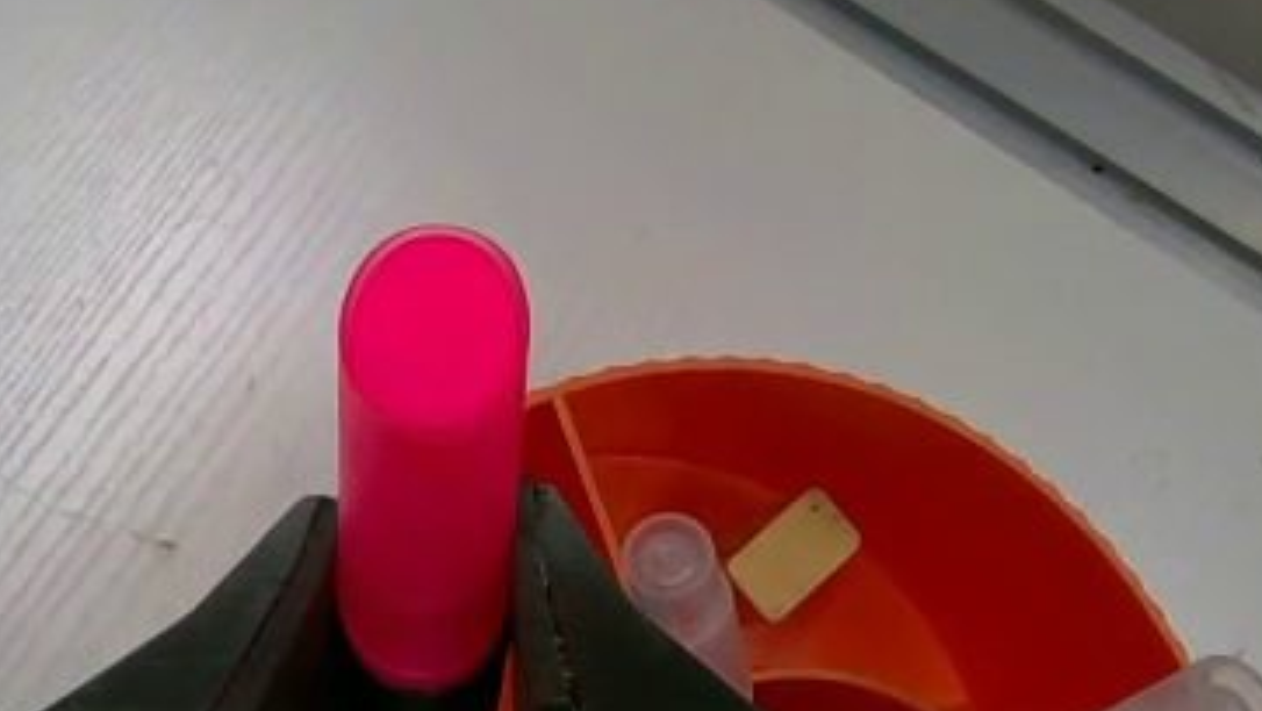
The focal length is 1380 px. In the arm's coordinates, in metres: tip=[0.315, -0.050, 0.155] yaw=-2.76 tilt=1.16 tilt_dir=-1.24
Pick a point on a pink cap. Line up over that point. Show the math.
Pink cap: at (441, 301)
Going straight down, the gripper lands at: (432, 522)
Gap right in the picture ≈ -0.002 m
Gap up in the picture ≈ 0.011 m
Picture right, in the arm's axes = (cos(yaw), sin(yaw)) = (cos(-2.76), sin(-2.76)) = (-0.928, -0.372)
Picture up, in the arm's axes = (-sin(yaw), cos(yaw)) = (0.372, -0.928)
Move = gap right × picture right + gap up × picture up = -0.002 × (-0.928, -0.372) + 0.011 × (0.372, -0.928) = (0.006, -0.009) m
Goal = tip + move = (0.315, -0.050) + (0.006, -0.009) = (0.321, -0.059) m
Length of the move = √(0.006² + (-0.009)²) = 0.011 m
Already lined up (within 0.02 m)? 0.011 < 0.02, so yes
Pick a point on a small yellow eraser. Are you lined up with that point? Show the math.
Small yellow eraser: at (810, 541)
Going straight down, the gripper lands at: (432, 522)
Gap right in the picture ≈ 0.068 m
Gap up in the picture ≈ 0.008 m
Picture right, in the arm's axes = (cos(yaw), sin(yaw)) = (cos(-2.76), sin(-2.76)) = (-0.928, -0.372)
Picture up, in the arm's axes = (-sin(yaw), cos(yaw)) = (0.372, -0.928)
Move = gap right × picture right + gap up × picture up = 0.068 × (-0.928, -0.372) + 0.008 × (0.372, -0.928) = (-0.060, -0.033) m
Goal = tip + move = (0.315, -0.050) + (-0.060, -0.033) = (0.255, -0.083) m
Length of the move = √((-0.060)² + (-0.033)²) = 0.068 m
Lined up (within 0.02 m)? 0.068 ≥ 0.02, so no
